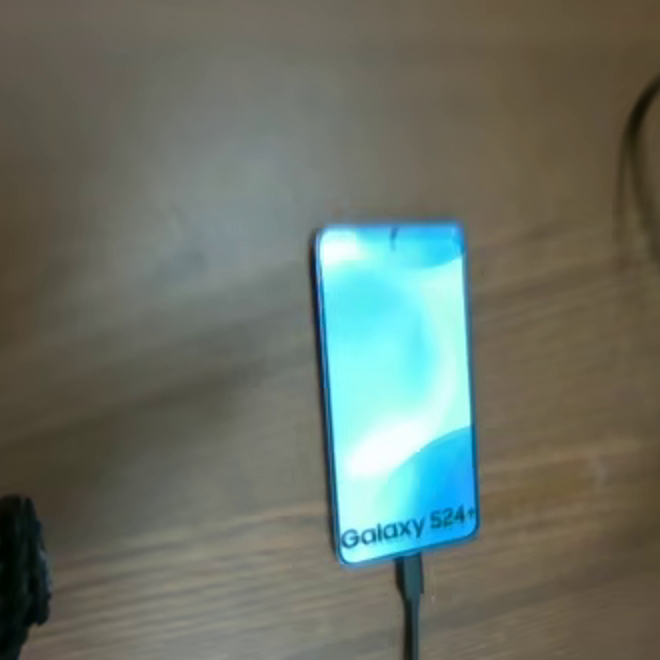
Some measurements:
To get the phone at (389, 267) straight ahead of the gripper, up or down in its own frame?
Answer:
Shift down.
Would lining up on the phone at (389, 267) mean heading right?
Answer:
yes
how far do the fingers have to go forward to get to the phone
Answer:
0.208 m more.
